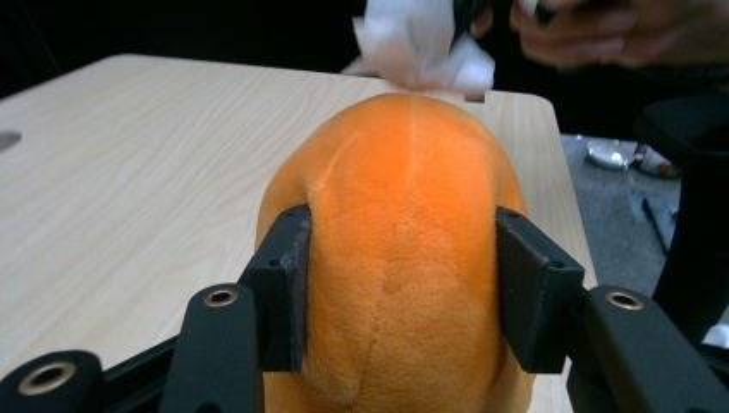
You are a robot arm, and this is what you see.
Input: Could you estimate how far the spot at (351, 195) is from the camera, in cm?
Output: 9.0
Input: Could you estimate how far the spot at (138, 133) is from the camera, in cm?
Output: 35.8
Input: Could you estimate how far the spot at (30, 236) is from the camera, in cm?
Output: 25.1
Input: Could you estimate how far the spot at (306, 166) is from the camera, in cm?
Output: 10.2
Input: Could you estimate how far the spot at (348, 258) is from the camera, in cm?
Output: 8.4
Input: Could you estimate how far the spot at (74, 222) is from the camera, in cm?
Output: 26.1
